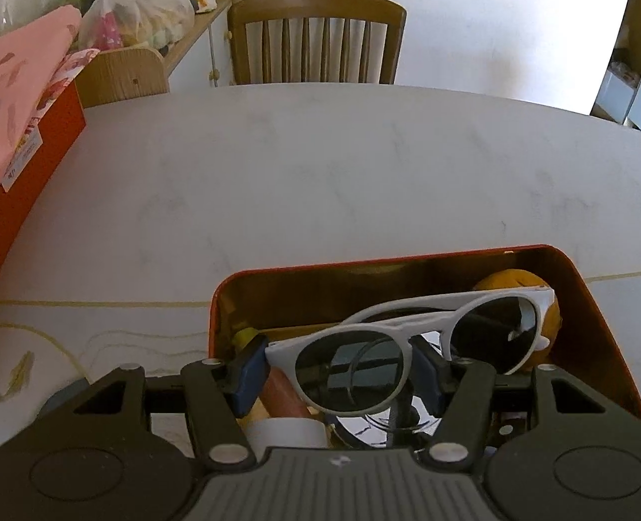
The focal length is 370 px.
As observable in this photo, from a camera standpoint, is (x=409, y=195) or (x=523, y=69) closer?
(x=409, y=195)

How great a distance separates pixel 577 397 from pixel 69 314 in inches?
10.82

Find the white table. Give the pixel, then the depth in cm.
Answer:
(343, 170), 31.1 cm

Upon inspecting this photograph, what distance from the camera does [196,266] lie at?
0.243 meters

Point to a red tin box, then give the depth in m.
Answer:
(393, 263), 0.168 m

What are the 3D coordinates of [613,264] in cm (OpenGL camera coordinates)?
(25.0, -0.5, -24.8)

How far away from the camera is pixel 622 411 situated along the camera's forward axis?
5.6 centimetres

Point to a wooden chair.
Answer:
(317,5)

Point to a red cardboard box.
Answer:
(18, 170)

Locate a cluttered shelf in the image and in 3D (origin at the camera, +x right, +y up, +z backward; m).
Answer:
[142, 21], at (-0.261, 0.340, -0.412)

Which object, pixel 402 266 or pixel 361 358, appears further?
pixel 402 266

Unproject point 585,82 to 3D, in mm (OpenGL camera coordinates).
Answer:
(957, 650, -994)

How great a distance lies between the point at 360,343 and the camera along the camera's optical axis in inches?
5.07

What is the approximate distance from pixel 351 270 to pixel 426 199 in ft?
0.495

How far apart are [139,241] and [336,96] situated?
0.271m

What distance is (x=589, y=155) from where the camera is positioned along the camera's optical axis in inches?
13.99

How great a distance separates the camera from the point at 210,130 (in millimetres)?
352

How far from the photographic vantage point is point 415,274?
0.574 ft

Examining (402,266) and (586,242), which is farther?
(586,242)

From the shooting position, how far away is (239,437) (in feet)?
0.209

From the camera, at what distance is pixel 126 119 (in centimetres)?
37.7

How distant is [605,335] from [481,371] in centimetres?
10.7
